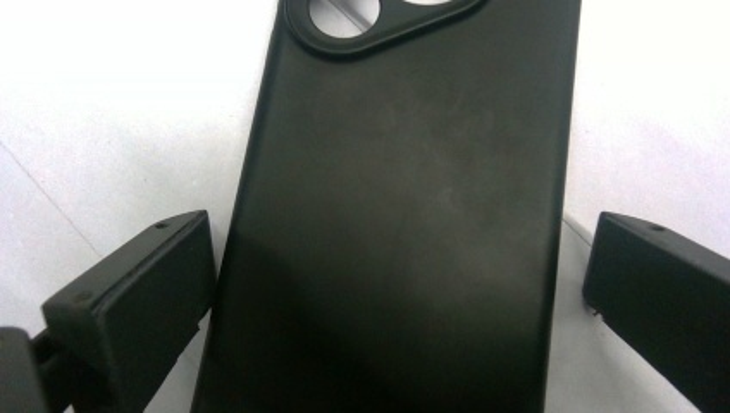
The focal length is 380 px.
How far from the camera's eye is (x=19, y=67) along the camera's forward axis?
10.2 centimetres

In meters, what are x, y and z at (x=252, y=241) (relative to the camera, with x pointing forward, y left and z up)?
(0.084, 0.025, -0.008)

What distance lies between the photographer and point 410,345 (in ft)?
0.265

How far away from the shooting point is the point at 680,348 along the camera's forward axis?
0.188ft

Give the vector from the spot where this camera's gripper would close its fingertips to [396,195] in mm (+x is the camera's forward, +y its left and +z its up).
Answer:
(-28, 2, 9)

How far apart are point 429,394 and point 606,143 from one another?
7.8 cm

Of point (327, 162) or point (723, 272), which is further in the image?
point (327, 162)

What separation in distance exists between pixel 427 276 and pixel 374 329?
0.016 metres

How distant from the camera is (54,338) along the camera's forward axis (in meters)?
0.051

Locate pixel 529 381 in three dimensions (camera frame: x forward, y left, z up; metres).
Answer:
(0.079, -0.035, -0.037)

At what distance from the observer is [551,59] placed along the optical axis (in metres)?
0.088

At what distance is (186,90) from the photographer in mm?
101

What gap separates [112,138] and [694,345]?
0.130m

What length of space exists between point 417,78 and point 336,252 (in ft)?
0.145

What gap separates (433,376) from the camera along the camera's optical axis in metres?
0.080

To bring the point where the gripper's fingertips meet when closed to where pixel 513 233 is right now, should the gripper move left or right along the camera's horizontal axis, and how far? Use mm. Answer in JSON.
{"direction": "right", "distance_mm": 24}

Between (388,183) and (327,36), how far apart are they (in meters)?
0.038

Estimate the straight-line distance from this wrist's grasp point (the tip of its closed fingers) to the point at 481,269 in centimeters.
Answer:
3.6

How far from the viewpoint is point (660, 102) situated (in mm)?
100

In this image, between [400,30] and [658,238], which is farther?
[400,30]

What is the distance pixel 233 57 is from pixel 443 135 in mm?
62

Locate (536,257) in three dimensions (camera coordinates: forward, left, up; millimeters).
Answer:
(82, -38, -11)

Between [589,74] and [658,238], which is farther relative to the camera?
[589,74]

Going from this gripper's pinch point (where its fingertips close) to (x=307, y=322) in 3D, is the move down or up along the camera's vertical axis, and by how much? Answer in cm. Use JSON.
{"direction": "down", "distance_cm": 1.9}

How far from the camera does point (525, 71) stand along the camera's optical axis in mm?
87
